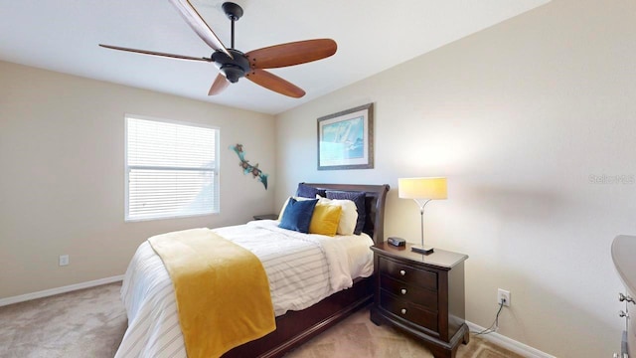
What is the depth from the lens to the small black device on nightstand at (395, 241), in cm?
217.8
